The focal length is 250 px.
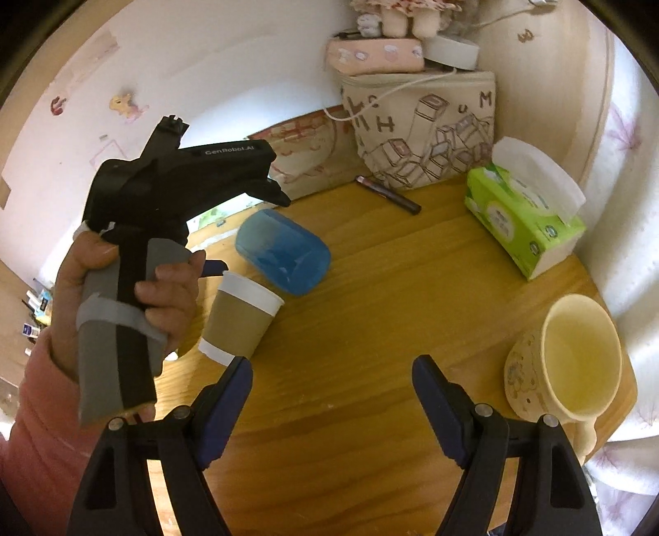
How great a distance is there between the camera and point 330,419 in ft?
0.674

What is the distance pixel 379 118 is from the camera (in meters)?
0.233

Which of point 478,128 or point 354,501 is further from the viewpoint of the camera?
point 478,128

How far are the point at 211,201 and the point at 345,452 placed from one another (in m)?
0.223

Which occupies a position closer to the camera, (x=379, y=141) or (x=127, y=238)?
(x=127, y=238)

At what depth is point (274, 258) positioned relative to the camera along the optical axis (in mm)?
246

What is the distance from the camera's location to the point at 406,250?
0.273 meters

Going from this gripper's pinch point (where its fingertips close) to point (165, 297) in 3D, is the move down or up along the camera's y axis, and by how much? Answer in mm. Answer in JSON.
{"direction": "up", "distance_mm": 33}

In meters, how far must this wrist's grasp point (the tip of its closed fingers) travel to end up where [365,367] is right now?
0.102

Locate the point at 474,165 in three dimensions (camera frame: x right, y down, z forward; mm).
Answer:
(208, -185, 302)

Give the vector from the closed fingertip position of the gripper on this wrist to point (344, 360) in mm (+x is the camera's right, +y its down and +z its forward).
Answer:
(8, 28, 101)

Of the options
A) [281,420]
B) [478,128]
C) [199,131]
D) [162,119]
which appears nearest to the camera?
[162,119]

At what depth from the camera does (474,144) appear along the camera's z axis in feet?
0.884

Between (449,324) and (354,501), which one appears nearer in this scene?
(354,501)

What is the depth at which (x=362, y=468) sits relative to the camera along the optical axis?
0.177 meters

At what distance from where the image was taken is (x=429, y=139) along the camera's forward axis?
0.257 meters

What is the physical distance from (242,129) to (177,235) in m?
0.278

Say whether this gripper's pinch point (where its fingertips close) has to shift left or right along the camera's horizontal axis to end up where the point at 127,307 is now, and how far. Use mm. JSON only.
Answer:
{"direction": "left", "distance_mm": 96}

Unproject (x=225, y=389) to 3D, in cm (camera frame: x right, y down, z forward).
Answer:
(-4.1, 3.7, 8.5)

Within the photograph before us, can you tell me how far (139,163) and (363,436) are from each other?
25.3 centimetres

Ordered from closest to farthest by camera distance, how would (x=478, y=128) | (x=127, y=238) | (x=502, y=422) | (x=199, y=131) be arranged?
(x=502, y=422) < (x=127, y=238) < (x=478, y=128) < (x=199, y=131)

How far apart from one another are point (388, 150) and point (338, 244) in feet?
0.435

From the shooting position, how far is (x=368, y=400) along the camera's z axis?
0.207m

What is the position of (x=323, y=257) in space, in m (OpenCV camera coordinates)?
(-0.010, -0.034, 0.254)

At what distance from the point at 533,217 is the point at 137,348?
12.10 inches

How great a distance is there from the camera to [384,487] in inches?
6.44
